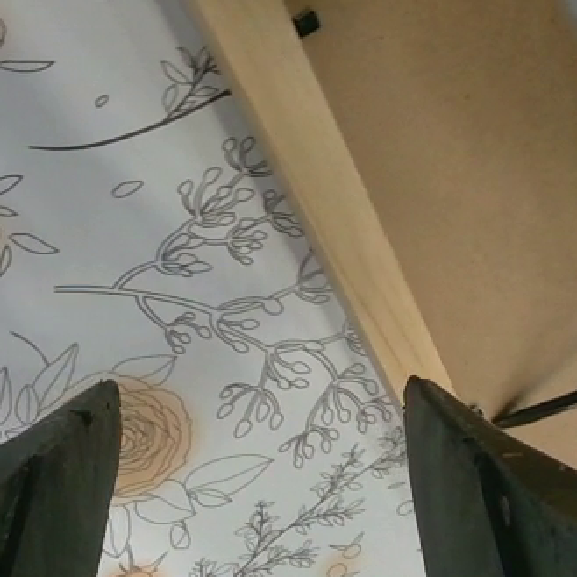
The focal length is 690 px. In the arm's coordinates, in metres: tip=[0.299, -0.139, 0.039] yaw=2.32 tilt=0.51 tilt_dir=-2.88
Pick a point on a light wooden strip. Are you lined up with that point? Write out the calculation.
Light wooden strip: pixel (295, 151)
Going straight down, the gripper lands at: (229, 337)
Error right in the picture ≈ 0.012 m
Error up in the picture ≈ 0.049 m
Picture right, in the arm's axes = (cos(yaw), sin(yaw)) = (cos(2.32), sin(2.32)) = (-0.681, 0.732)
Picture up, in the arm's axes = (-sin(yaw), cos(yaw)) = (-0.732, -0.681)
Move = error right × picture right + error up × picture up = 0.012 × (-0.681, 0.732) + 0.049 × (-0.732, -0.681) = (-0.044, -0.025) m
Target = tip + move = (0.299, -0.139) + (-0.044, -0.025) = (0.255, -0.164) m
Distance to move = √((-0.044)² + (-0.025)²) = 0.051 m
Lined up (within 0.02 m)? 0.051 ≥ 0.02, so no
